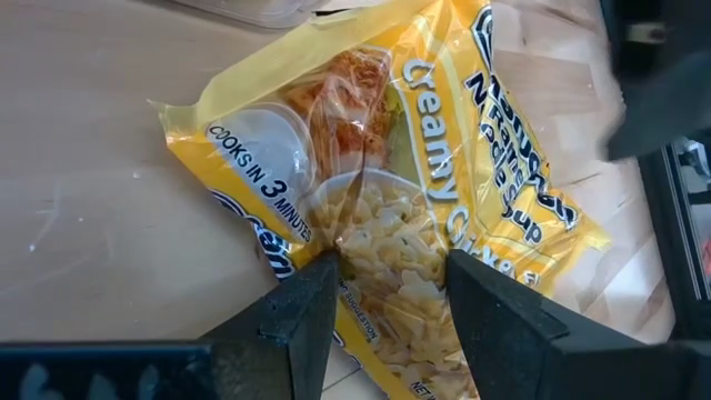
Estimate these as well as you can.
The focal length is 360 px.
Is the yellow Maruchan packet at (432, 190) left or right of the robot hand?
Right
